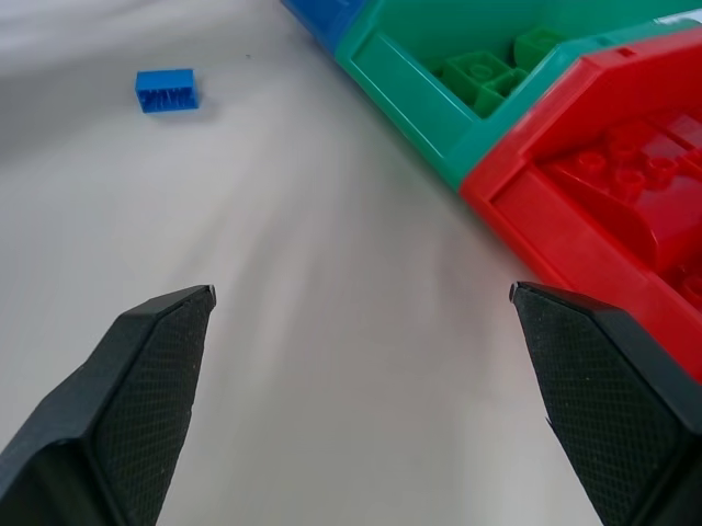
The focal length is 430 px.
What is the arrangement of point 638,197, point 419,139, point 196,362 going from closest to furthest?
point 196,362 → point 638,197 → point 419,139

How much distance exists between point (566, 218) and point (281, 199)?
13.3 centimetres

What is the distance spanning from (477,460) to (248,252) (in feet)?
0.422

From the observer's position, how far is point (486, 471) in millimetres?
146

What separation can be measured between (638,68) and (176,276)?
0.207 metres

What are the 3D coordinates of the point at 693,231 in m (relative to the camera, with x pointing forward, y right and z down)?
(0.156, 0.127, -0.011)

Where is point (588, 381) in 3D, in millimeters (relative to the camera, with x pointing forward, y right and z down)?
(73, 42, 21)

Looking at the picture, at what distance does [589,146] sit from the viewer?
7.18 inches

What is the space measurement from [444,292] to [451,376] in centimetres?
4.0

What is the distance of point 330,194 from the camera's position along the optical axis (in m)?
0.228

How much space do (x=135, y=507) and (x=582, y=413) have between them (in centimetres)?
7.4

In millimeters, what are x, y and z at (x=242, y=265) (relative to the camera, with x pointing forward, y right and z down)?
(198, -46, 2)

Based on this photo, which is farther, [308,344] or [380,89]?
[380,89]

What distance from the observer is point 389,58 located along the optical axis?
0.723 feet

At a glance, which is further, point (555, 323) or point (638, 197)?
point (638, 197)

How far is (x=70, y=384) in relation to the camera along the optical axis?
0.061m

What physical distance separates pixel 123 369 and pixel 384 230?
0.162m

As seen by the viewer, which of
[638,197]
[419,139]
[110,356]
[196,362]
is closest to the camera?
[110,356]

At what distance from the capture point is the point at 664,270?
15.2 cm

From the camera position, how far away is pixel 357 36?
0.234 meters

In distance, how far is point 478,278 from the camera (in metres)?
0.198

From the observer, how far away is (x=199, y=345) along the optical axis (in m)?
0.093
